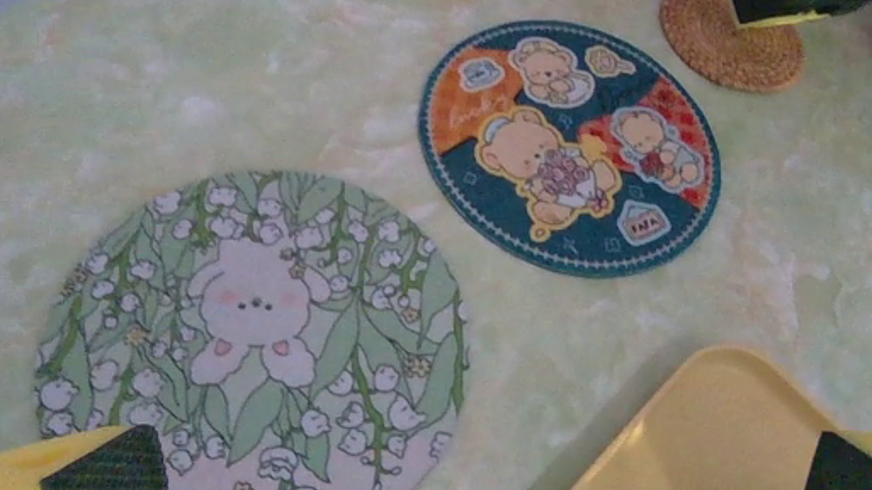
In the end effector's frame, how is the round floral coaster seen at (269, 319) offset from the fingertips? 3.8 inches to the left, then 4.6 inches down, then 6.6 inches forward
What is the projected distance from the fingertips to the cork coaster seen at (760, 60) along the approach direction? approx. 15.2 inches
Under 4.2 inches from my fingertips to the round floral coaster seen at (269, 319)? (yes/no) no
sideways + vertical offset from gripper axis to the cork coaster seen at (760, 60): 7.4 inches to the right, then 2.3 inches down
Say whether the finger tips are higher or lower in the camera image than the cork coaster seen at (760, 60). lower
